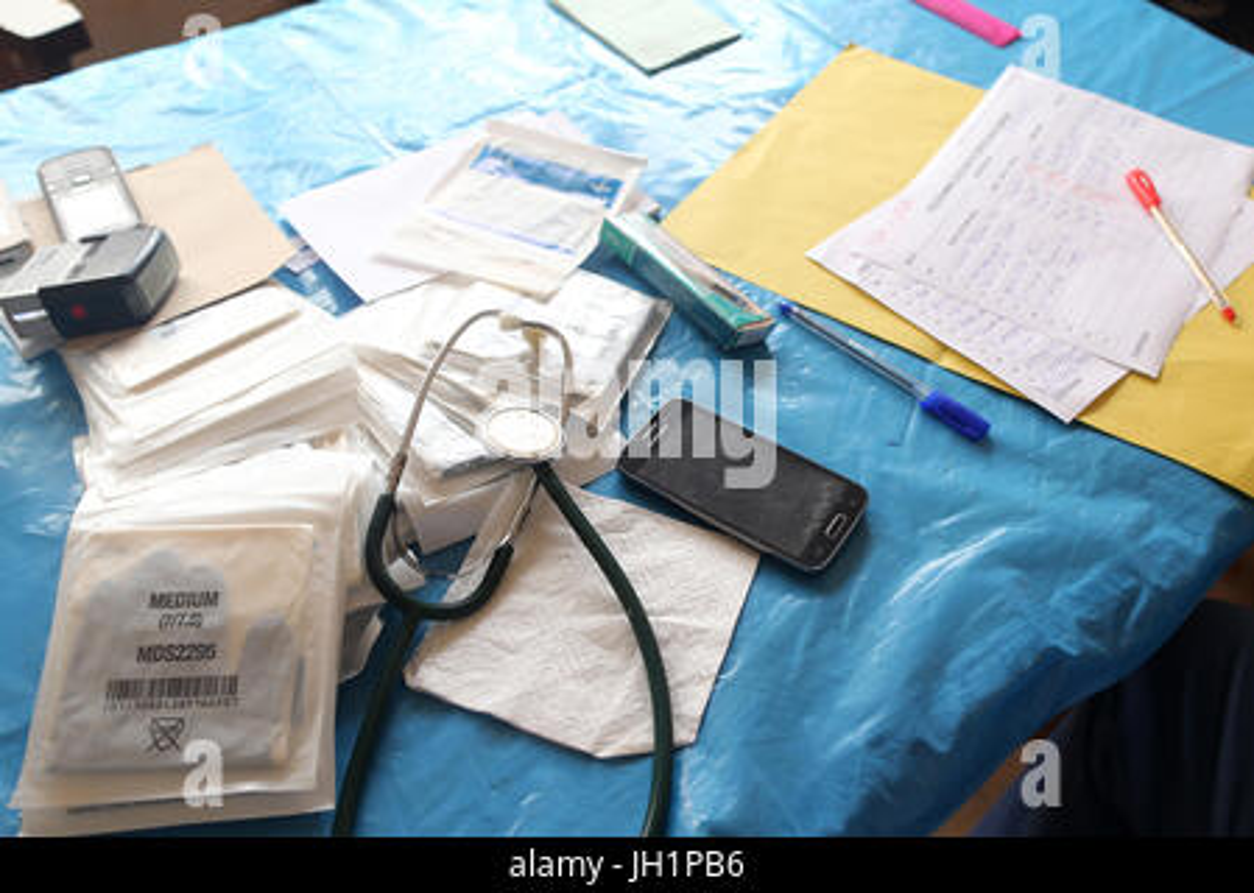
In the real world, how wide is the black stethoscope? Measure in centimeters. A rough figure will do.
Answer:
14 cm
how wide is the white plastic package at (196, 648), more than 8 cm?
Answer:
Yes
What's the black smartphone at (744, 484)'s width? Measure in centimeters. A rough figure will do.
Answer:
6 cm
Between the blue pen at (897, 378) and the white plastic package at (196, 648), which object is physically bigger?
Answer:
The white plastic package
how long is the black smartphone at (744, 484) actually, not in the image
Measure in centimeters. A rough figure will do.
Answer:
13 cm
